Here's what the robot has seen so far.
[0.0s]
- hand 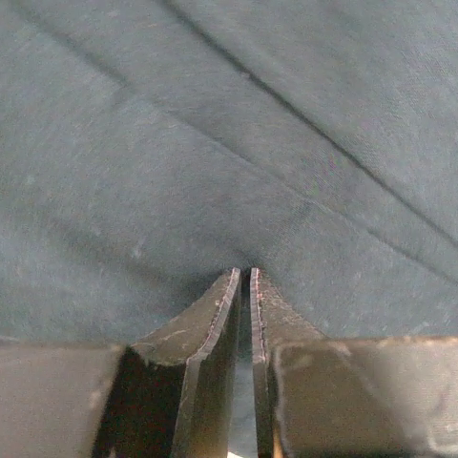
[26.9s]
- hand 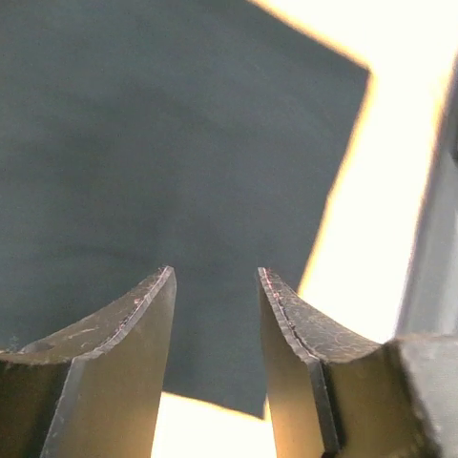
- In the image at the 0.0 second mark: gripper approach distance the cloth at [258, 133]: 33 millimetres
